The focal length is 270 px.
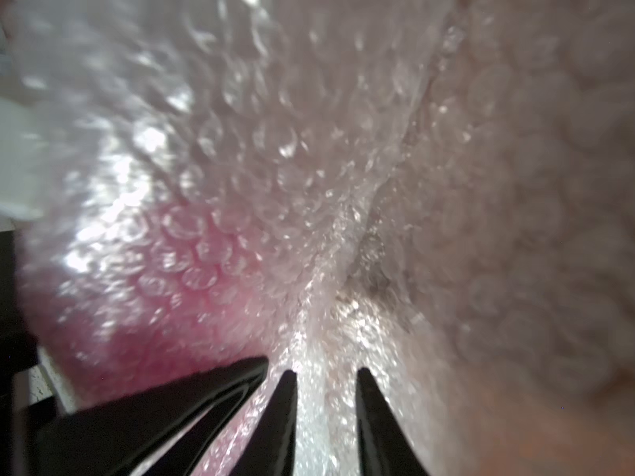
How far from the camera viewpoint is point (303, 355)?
5.52 inches

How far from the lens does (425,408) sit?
10.3cm

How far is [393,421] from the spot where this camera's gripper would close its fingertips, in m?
0.031

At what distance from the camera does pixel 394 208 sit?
0.092 m

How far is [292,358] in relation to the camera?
14.3 centimetres

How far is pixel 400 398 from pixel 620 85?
4.35 inches

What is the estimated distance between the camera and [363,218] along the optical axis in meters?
0.102

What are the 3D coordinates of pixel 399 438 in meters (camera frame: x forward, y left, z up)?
(0.064, -0.020, -0.045)

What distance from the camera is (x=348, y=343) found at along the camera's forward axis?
0.121m

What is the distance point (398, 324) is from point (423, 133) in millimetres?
65

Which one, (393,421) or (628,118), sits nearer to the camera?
(628,118)

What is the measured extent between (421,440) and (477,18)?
13.3 cm

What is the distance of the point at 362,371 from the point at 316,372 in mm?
58

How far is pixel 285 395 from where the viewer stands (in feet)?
0.264

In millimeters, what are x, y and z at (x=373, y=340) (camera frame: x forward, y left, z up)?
(113, -24, -40)

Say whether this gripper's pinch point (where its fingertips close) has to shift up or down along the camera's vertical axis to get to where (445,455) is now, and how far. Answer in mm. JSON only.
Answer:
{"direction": "down", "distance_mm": 29}

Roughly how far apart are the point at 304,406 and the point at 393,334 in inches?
3.13

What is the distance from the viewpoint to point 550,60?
54 millimetres

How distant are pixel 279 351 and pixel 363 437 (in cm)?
6.4

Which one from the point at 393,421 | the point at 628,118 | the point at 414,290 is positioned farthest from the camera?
the point at 414,290

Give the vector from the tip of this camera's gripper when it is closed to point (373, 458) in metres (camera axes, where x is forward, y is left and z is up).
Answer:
(-0.027, -0.010, -0.004)

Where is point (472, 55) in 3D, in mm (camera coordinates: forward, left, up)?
(63, -38, 42)

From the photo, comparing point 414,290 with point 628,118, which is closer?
point 628,118

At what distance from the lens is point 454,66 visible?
0.216ft

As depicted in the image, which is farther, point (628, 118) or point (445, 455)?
point (445, 455)

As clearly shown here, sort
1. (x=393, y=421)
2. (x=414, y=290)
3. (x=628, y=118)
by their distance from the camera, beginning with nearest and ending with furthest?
(x=628, y=118), (x=393, y=421), (x=414, y=290)
